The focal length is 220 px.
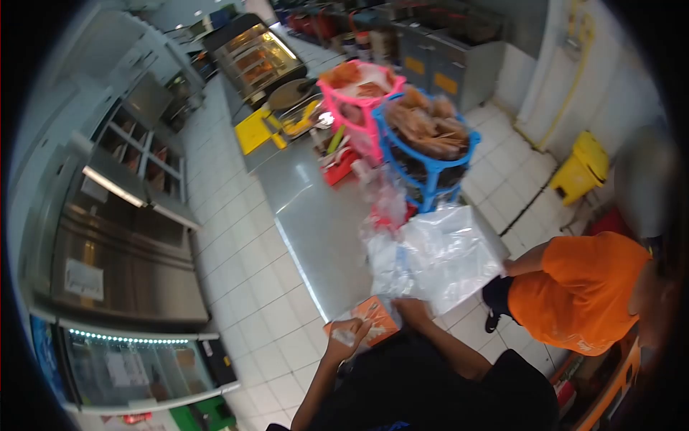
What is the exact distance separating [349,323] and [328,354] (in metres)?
0.088

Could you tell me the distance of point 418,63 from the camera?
5.426 feet

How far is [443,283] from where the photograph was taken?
64.9 cm

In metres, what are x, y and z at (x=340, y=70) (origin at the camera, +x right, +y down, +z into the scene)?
(-0.015, -0.520, 0.638)

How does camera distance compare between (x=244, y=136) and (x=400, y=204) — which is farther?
(x=244, y=136)

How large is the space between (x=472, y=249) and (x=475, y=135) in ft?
1.237

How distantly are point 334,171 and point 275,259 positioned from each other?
3.920ft

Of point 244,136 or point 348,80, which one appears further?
point 244,136

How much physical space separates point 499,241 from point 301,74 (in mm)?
1471

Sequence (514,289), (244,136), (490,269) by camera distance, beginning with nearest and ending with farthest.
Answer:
1. (490,269)
2. (514,289)
3. (244,136)

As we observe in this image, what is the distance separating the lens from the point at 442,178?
0.579m

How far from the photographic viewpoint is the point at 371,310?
497 mm

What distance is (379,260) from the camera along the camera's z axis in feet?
2.355

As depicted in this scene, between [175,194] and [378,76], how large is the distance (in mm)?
2703

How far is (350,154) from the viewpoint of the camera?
2.771 feet

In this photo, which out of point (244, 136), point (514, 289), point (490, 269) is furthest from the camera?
point (244, 136)

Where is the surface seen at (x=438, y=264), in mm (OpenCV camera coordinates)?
(307, 145, 665)

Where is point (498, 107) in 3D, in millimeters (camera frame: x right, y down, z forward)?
(1714, -1250, 1752)

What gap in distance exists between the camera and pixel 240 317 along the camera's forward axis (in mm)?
1595

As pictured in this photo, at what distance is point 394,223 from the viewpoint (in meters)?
0.735

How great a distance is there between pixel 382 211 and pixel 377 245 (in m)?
0.121

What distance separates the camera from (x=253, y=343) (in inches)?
58.37
